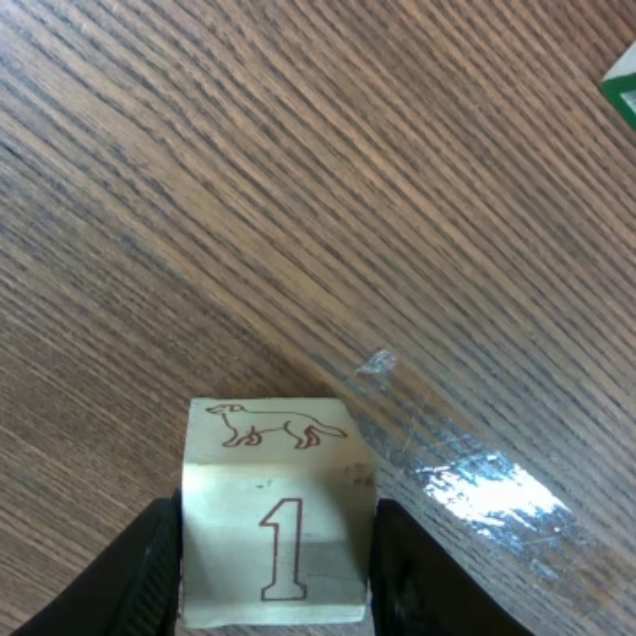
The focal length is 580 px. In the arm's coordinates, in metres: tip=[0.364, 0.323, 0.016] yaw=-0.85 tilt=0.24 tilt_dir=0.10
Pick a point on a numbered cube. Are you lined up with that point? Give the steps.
Numbered cube: pixel (276, 486)
Spot straight below the gripper: (276, 526)
Offset right in the picture ≈ -0.001 m
Offset up in the picture ≈ 0.011 m
Picture right, in the arm's axes = (cos(yaw), sin(yaw)) = (cos(-0.85), sin(-0.85)) = (0.660, -0.751)
Picture up, in the arm's axes = (-sin(yaw), cos(yaw)) = (0.751, 0.660)
Move = offset right × picture right + offset up × picture up = -0.001 × (0.660, -0.751) + 0.011 × (0.751, 0.660) = (0.008, 0.008) m
New position = tip + move = (0.364, 0.323) + (0.008, 0.008) = (0.372, 0.331) m
Length of the move = √(0.008² + 0.008²) = 0.011 m
Lined up (within 0.02 m)? 0.011 < 0.02, so yes
